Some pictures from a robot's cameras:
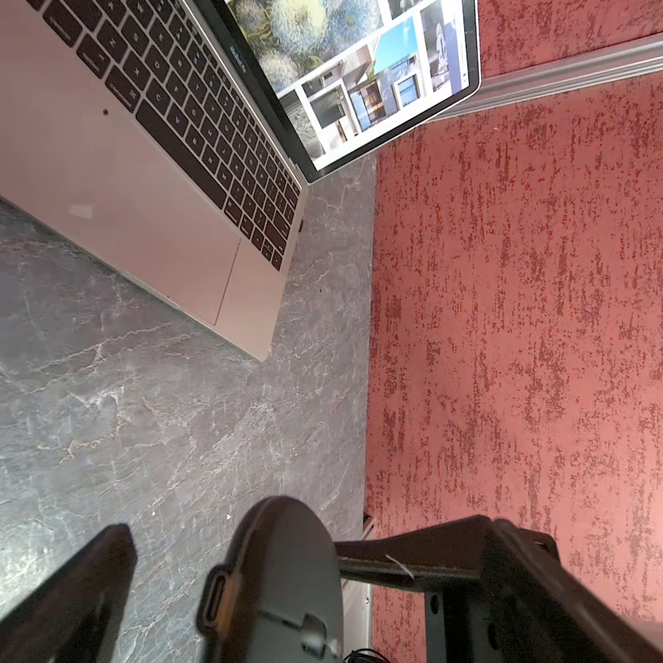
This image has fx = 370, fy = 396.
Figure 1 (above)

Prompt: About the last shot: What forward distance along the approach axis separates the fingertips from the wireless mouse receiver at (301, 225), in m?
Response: 0.392 meters.

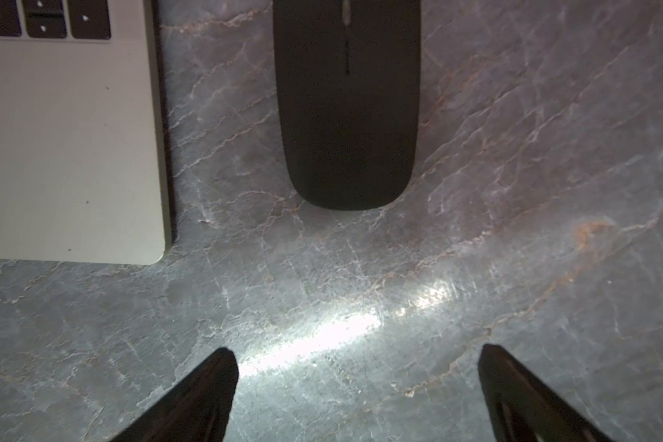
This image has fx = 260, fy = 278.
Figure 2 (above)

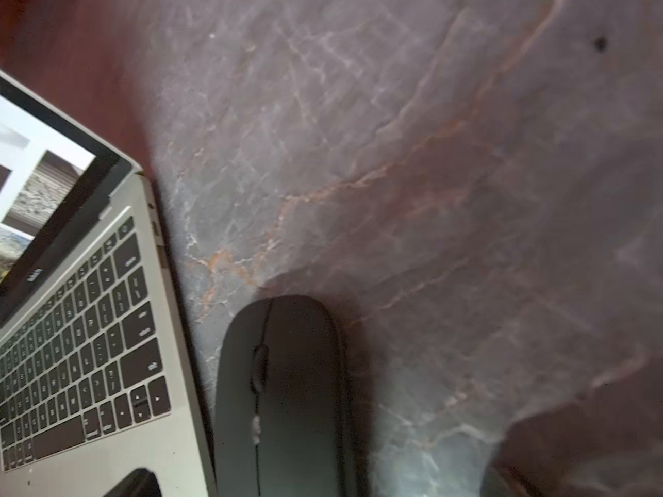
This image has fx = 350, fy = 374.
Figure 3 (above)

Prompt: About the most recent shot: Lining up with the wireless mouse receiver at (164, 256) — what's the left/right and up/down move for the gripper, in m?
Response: Left 0.080 meters, up 0.022 meters.

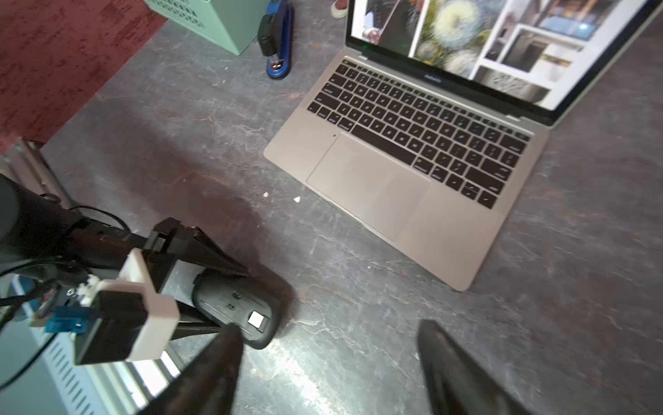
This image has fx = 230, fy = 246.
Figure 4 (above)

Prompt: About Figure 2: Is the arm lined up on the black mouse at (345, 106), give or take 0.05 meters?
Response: No.

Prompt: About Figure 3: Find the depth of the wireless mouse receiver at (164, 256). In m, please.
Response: 0.179 meters.

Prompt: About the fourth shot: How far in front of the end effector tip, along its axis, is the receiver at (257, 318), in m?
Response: 0.106 meters.

